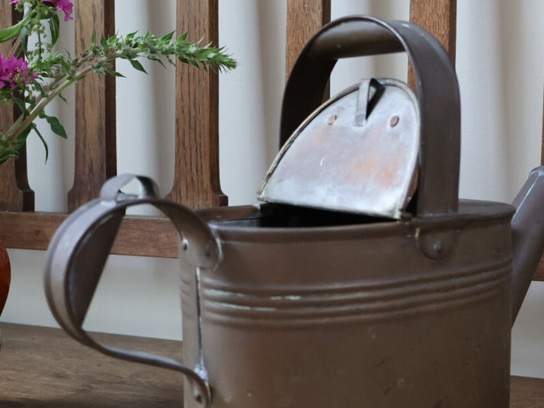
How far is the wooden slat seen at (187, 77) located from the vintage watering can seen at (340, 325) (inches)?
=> 19.4 in.
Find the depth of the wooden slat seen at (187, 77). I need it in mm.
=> 1116 mm.
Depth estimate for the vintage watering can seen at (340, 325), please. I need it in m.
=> 0.686 m.
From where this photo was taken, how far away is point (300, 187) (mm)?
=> 749 mm.
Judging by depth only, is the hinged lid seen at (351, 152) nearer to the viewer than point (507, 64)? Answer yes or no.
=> Yes.
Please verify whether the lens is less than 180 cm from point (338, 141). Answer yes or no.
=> Yes.
